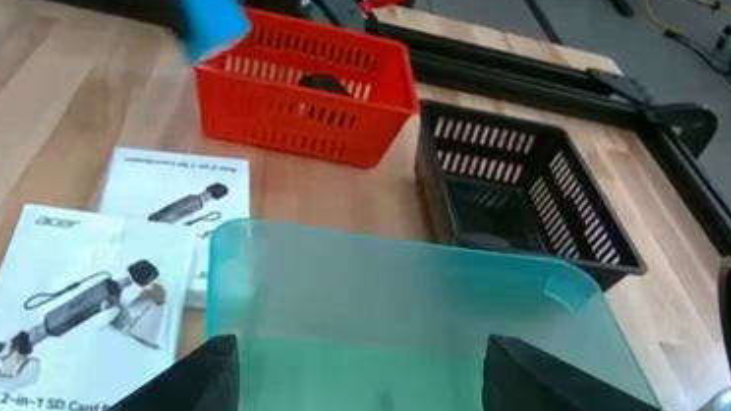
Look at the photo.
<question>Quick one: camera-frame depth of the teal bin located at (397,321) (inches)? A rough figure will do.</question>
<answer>13</answer>
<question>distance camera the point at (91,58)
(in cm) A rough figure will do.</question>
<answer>48</answer>
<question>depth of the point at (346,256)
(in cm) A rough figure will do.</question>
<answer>30</answer>
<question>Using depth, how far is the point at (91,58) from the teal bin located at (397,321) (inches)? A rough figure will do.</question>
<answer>13</answer>
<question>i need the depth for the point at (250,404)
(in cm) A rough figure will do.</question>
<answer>28</answer>
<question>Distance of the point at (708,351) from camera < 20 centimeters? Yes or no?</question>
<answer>no</answer>
